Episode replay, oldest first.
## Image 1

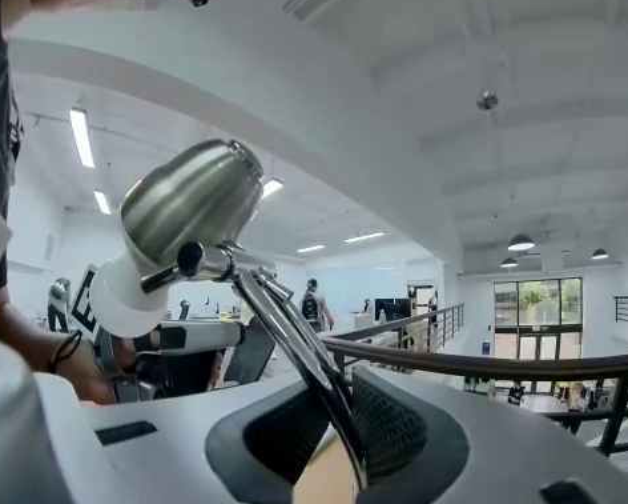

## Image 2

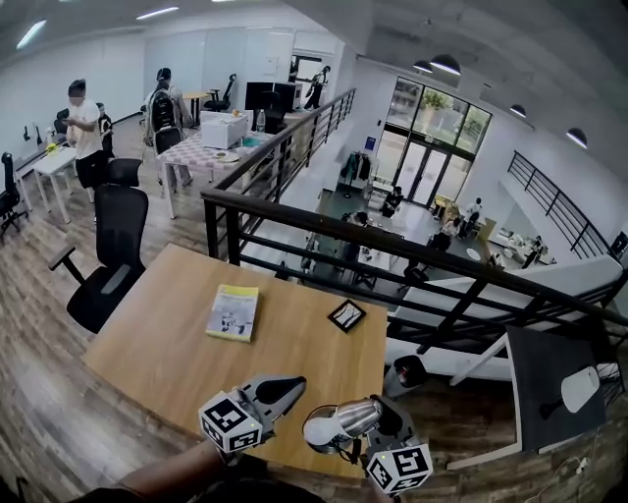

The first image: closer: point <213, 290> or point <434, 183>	point <434, 183>
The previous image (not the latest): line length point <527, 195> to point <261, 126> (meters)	5.51
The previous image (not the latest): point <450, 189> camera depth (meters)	3.80
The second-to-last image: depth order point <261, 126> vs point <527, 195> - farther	point <527, 195>
